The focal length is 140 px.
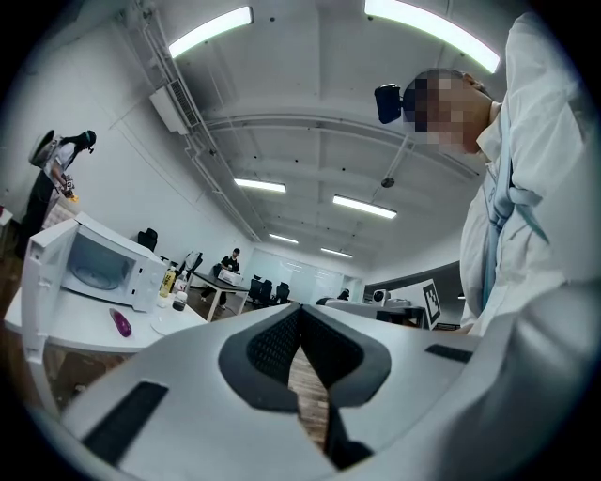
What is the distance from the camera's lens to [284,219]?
5.97 meters

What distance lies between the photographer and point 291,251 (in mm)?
6094

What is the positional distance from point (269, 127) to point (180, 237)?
322.6 cm

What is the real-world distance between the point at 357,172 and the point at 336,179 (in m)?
0.48

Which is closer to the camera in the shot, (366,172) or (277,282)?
(366,172)

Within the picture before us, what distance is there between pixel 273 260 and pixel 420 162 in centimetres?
570.3

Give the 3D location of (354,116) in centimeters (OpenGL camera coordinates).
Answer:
(76.9, 174.6, -158.3)

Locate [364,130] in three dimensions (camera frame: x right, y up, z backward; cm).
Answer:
(98.4, 165.8, -175.8)

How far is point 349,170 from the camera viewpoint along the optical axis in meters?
2.74

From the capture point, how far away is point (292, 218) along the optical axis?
5650 millimetres

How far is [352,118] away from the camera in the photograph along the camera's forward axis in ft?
5.34

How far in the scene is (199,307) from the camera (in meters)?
2.56

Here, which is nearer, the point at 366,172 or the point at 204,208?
the point at 366,172

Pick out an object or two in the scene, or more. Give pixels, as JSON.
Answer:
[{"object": "microwave", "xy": [102, 264]}, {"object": "eggplant", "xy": [121, 323]}]

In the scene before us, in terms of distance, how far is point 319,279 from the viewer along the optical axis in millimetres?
5678

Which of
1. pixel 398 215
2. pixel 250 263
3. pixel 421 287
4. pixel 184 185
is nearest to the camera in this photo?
pixel 421 287

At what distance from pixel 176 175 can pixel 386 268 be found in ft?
22.12

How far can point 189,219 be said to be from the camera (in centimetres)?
309.6
